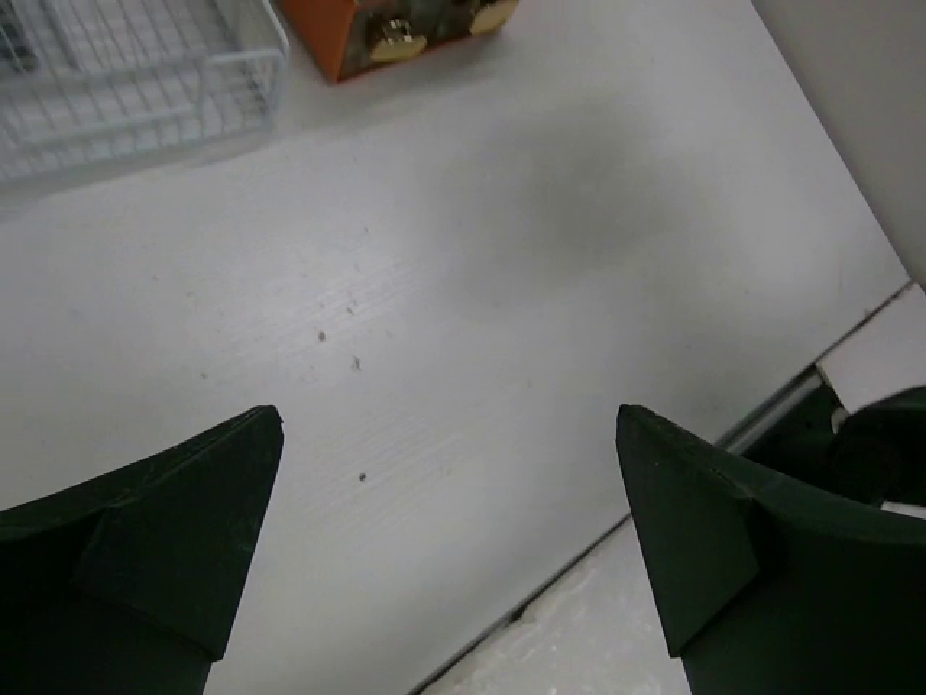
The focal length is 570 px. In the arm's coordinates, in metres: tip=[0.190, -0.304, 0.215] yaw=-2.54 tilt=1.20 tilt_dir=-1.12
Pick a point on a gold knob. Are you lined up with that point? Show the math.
Gold knob: pixel (397, 42)
Spot straight below the gripper: (334, 474)
Offset right in the image ≈ 0.016 m
Offset up in the image ≈ 0.271 m
Image right, in the arm's axes = (cos(yaw), sin(yaw)) = (cos(-2.54), sin(-2.54)) = (-0.824, -0.566)
Image up, in the arm's axes = (-sin(yaw), cos(yaw)) = (0.566, -0.824)
Move = offset right × image right + offset up × image up = 0.016 × (-0.824, -0.566) + 0.271 × (0.566, -0.824) = (0.140, -0.232) m
Goal = tip + move = (0.190, -0.304) + (0.140, -0.232) = (0.330, -0.536) m
Distance to move = √(0.140² + (-0.232)²) = 0.271 m
Lined up (within 0.02 m)? 0.271 ≥ 0.02, so no
